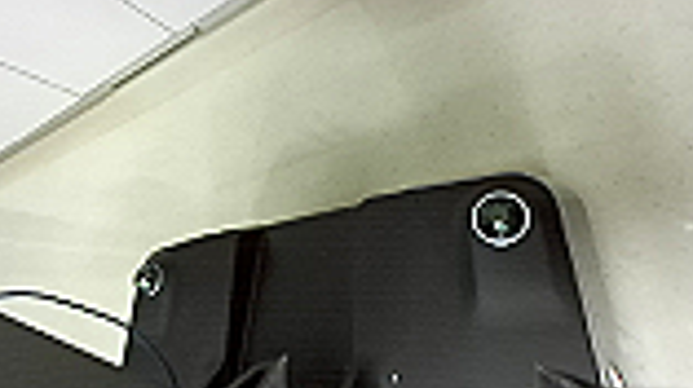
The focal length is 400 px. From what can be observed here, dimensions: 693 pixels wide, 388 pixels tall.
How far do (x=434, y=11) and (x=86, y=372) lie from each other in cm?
81.7

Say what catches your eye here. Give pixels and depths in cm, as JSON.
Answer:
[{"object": "light edge strip", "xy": [161, 55], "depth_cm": 124.1}, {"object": "pale speckled floor", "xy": [425, 90], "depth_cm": 78.6}]

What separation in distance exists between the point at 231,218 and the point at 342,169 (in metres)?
0.317

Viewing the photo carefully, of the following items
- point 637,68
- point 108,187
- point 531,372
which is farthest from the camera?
point 108,187

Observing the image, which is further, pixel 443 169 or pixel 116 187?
pixel 116 187

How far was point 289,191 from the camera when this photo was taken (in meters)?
0.899

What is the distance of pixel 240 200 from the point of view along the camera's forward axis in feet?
3.174

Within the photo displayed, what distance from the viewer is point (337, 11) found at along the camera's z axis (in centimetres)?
94.7

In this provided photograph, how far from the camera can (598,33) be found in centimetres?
65.2

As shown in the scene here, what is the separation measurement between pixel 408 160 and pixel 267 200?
0.348m

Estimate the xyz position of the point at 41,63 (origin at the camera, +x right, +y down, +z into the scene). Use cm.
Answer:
(-85.0, -36.4, 113.1)

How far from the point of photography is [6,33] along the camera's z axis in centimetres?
101.7

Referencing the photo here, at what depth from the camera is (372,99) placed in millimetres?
843

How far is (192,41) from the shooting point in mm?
1205

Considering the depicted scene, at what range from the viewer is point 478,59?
74.6cm

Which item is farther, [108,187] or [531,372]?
[108,187]

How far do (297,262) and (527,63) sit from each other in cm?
52.3

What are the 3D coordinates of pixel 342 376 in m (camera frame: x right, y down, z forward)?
(-0.005, 0.207, 0.449)
